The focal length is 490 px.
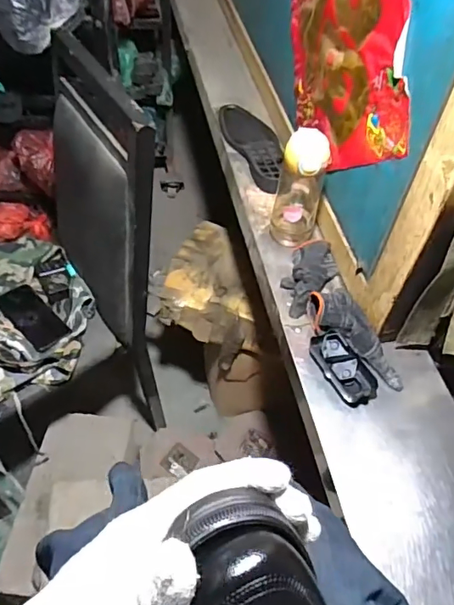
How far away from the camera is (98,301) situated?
101.6 cm

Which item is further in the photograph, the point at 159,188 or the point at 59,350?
the point at 159,188

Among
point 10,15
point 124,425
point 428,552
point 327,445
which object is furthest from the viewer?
point 124,425

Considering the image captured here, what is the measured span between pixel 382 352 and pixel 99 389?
34.53 inches

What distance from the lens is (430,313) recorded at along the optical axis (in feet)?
2.208

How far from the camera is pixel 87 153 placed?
2.820 feet

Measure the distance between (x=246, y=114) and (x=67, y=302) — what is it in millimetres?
562

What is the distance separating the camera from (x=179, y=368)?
1521mm

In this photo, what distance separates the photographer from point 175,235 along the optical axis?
6.690ft

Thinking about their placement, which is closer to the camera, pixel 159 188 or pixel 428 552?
pixel 428 552

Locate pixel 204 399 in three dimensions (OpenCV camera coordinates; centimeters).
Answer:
(-6.8, 28.9, 144.0)

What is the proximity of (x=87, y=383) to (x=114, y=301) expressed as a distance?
42.2cm

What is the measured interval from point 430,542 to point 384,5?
25.07 inches

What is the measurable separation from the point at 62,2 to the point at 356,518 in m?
1.073

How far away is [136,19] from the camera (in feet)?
5.268

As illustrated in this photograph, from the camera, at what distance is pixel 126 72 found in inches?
65.94

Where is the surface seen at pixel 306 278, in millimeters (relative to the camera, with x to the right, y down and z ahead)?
(124, -36, 758)

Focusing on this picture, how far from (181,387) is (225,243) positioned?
1.613ft

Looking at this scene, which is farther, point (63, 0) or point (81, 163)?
point (63, 0)

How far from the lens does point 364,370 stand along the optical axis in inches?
26.46

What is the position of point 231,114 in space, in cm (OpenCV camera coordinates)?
(1.0, -41.2, 109.1)

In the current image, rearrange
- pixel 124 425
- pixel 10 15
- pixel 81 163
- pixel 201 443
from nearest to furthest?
pixel 81 163, pixel 10 15, pixel 124 425, pixel 201 443

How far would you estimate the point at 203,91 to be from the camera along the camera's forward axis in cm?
117.7
